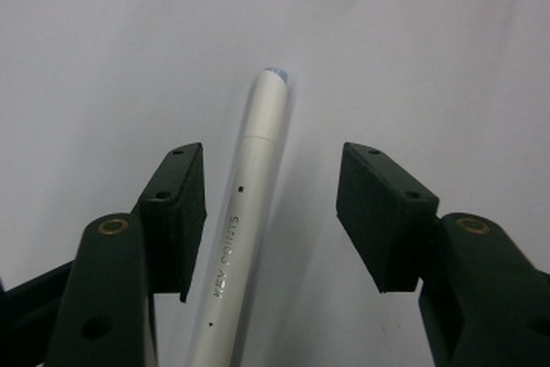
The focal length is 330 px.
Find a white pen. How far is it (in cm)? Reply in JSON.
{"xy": [234, 251], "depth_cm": 12.0}
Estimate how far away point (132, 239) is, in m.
0.070
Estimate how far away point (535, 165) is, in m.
0.129
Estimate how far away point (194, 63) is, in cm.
14.3
